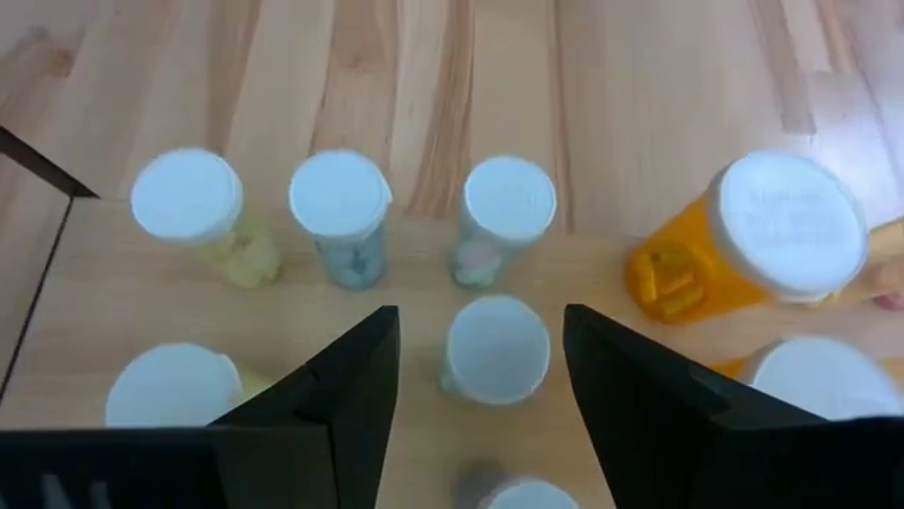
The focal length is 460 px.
Question: If I poke the yellowish bottle at x=192, y=205 on its right side, will it slide toward the centre of the photo?
Answer: no

Question: To blur out the larger orange bottle at x=749, y=239 for privacy, which half of the image can stay sharp, right or left?
Answer: left

Question: If I tell someone standing where the camera is to look right of the larger orange bottle at x=749, y=239 to find the pale green bottle at x=506, y=205, is that correct advice?
Answer: no

Question: When shrinking the frame from the left edge only, which survives the crop longest, the yellowish bottle at x=192, y=205 or the bluish bottle at x=341, y=205?
Answer: the bluish bottle

